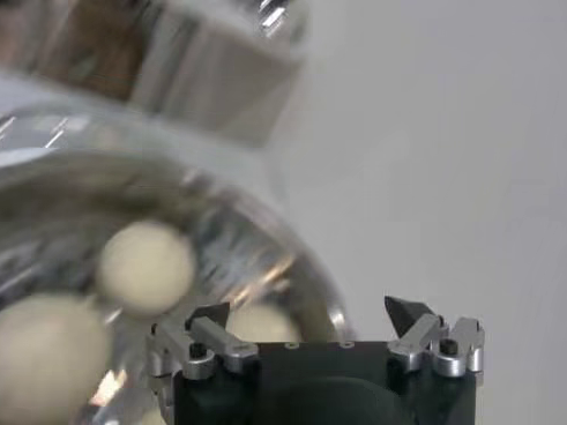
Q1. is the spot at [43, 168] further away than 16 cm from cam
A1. Yes.

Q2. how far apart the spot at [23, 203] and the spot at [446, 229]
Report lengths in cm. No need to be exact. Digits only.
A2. 45

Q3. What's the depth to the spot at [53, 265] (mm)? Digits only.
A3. 298

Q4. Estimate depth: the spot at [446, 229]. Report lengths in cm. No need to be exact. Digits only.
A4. 49

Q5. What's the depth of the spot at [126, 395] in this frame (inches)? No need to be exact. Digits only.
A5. 10

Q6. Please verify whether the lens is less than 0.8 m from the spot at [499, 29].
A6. Yes.

